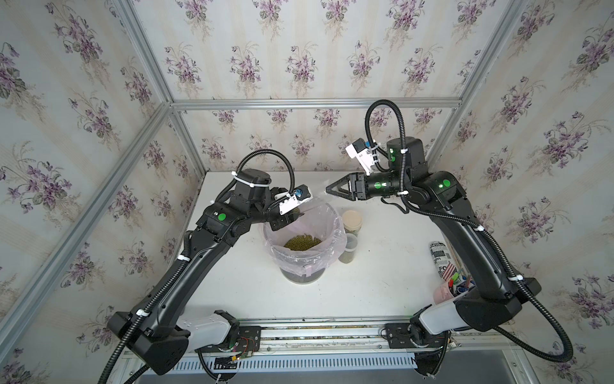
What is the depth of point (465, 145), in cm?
100.0
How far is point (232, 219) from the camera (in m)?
0.448
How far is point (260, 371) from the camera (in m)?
0.699
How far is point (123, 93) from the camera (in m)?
0.750
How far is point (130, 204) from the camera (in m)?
0.770
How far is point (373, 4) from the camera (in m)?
0.758
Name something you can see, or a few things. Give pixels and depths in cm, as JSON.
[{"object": "mesh bin with plastic bag", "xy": [303, 250], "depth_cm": 66.1}, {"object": "mung beans in bin", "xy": [301, 243], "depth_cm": 93.3}, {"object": "pink pen holder cup", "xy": [443, 291], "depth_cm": 76.2}, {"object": "jar with beige lid", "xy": [352, 223], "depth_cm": 85.6}, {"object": "aluminium base rail", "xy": [328, 346], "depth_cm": 73.8}, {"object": "open clear jar", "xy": [347, 257], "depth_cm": 92.1}]
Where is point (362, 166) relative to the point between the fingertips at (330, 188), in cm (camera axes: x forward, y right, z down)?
-6.2, 6.9, -5.0
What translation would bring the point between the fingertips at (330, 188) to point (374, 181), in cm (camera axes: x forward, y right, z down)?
-7.6, 9.5, -1.5
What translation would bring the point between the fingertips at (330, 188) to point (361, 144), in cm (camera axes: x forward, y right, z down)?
-5.5, 6.8, -10.5
